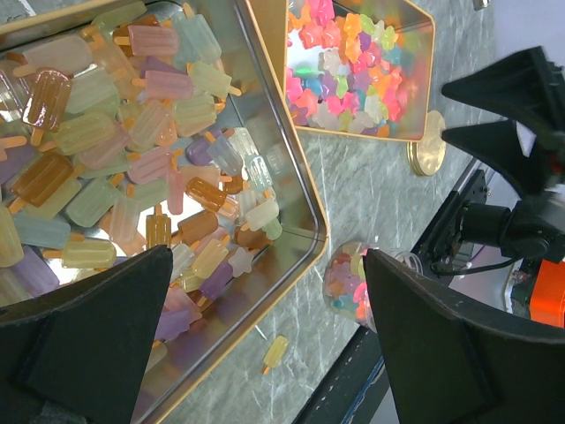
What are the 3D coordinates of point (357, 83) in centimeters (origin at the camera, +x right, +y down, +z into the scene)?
(7.1, -12.1, 32.0)

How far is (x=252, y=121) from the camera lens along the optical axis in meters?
0.23

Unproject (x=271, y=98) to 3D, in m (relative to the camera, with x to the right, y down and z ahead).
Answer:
(-0.006, -0.070, 0.209)

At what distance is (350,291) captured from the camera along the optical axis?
325 mm

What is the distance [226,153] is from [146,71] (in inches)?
2.76

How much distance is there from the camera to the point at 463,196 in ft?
1.76

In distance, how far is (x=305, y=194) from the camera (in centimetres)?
24.4

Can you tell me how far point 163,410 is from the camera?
182mm

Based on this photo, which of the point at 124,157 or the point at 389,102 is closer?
the point at 124,157

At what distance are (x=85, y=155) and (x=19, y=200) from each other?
3.6cm

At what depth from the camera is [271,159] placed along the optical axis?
0.810ft

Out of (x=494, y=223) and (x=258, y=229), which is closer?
(x=258, y=229)

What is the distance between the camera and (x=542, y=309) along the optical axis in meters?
0.74

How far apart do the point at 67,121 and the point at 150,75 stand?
0.163 ft

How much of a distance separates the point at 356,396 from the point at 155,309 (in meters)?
0.37

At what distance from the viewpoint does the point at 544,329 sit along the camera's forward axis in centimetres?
6.5

